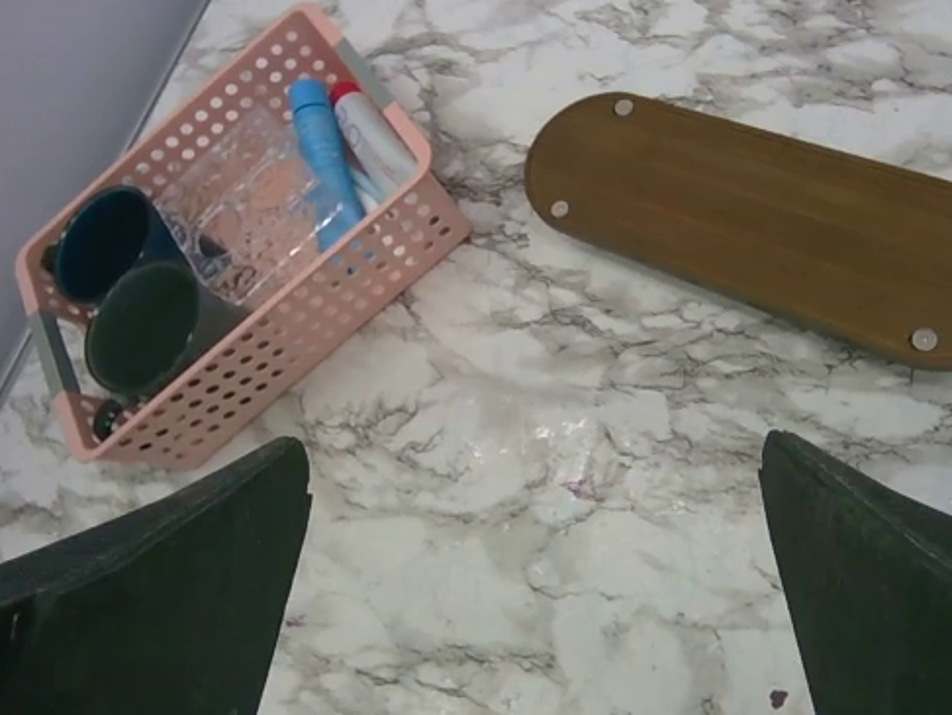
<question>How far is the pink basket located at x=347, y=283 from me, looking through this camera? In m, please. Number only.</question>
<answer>0.49</answer>
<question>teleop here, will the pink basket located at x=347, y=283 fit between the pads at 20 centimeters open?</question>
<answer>no</answer>
